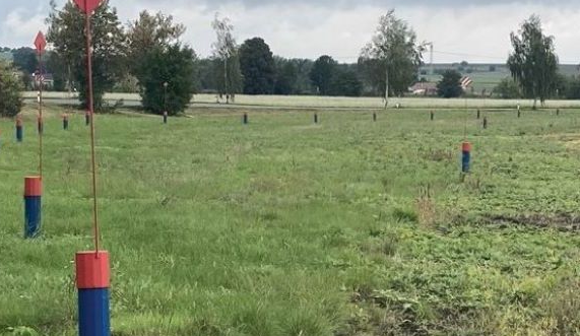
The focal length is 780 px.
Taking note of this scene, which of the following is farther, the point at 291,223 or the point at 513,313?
the point at 291,223

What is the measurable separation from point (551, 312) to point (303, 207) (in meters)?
5.44

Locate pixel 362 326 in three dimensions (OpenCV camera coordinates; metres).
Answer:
(0.51, 1.13, 5.53)

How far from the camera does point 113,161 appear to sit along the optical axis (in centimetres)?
1816

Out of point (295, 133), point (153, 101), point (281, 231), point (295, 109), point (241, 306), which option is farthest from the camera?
point (295, 109)

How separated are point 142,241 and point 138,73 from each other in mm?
58274

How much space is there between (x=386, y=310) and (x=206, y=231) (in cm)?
314

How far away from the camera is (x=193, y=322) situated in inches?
196

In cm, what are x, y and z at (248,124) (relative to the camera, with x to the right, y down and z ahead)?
(-227, -238, 4237)

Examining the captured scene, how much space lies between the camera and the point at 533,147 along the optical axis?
77.9ft

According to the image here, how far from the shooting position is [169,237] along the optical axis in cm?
819

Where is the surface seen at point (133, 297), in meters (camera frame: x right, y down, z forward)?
(-1.14, 0.95, 5.67)

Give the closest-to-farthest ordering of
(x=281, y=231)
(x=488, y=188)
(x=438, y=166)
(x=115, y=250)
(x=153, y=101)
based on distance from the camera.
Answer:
(x=115, y=250) < (x=281, y=231) < (x=488, y=188) < (x=438, y=166) < (x=153, y=101)

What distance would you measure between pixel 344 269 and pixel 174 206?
154 inches

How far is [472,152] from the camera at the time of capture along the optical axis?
21385mm

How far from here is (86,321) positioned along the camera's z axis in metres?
3.94

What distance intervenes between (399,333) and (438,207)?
600 cm

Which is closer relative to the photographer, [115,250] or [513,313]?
[513,313]

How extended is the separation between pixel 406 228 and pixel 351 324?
13.3 ft

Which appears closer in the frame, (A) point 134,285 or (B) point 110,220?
(A) point 134,285

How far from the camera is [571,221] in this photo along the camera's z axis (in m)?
10.1

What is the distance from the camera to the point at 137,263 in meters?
6.85

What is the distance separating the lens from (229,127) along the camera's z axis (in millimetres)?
38335
